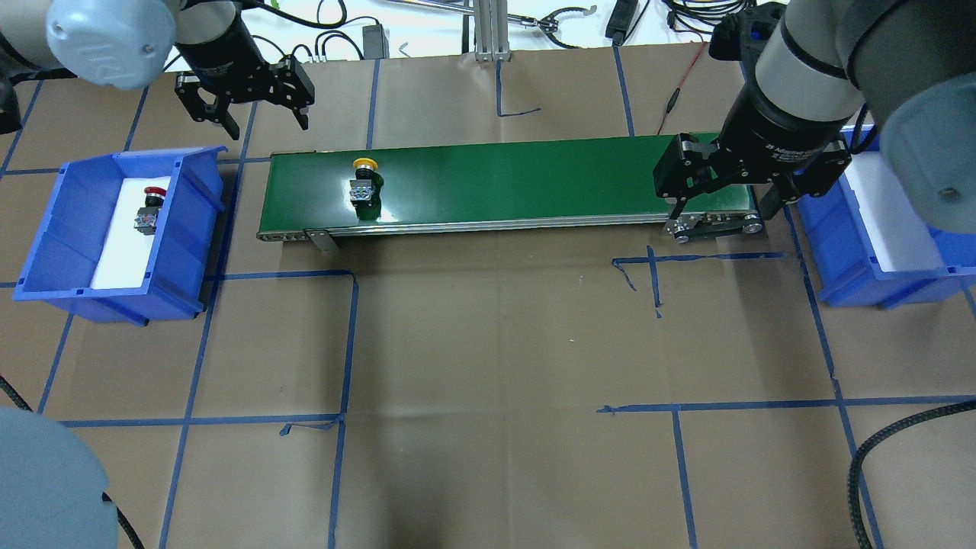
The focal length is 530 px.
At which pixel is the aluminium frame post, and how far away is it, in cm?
(491, 18), 97.8 cm
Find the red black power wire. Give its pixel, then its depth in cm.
(672, 101), 100.3 cm
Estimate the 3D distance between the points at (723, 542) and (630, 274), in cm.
39.7
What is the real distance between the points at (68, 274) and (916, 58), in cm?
104.4
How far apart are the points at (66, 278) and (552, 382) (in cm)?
76.9
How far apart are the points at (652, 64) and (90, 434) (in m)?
1.155
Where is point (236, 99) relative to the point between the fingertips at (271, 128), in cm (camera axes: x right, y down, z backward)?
-1.4, -1.7, 6.6
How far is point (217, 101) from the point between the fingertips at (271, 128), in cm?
8.1
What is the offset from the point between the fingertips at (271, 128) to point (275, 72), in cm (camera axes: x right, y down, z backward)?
4.1, -4.2, 8.7
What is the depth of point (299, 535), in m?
0.732
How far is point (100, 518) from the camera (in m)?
0.249
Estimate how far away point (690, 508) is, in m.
0.720
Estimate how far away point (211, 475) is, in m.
0.771
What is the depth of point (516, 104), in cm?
102.8
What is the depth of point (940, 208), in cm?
23.7
